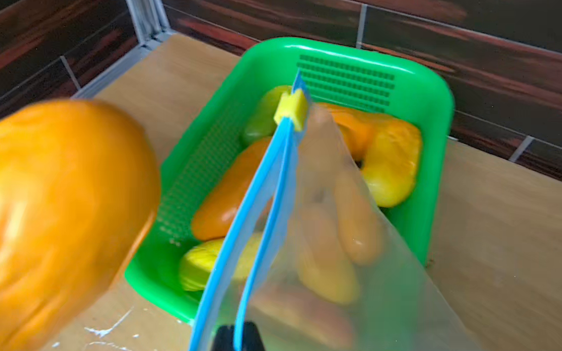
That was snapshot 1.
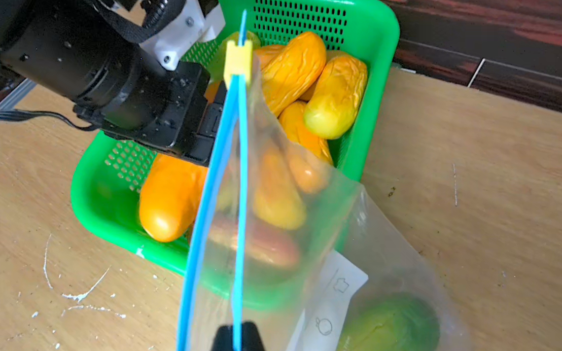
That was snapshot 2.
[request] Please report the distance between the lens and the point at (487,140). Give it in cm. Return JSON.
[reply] {"value_cm": 44.0}
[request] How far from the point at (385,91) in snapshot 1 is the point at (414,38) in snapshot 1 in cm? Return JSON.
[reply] {"value_cm": 6.7}
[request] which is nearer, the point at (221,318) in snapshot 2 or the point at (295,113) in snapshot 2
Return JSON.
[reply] {"value": "point at (221,318) in snapshot 2"}
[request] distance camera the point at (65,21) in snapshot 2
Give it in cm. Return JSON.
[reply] {"value_cm": 15.5}
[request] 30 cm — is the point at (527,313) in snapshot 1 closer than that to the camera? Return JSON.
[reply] {"value": false}
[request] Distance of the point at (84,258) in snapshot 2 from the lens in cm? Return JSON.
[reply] {"value_cm": 37.5}
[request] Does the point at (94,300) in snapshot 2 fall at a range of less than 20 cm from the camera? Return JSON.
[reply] {"value": false}
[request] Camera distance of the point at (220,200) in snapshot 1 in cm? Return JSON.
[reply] {"value_cm": 38.1}
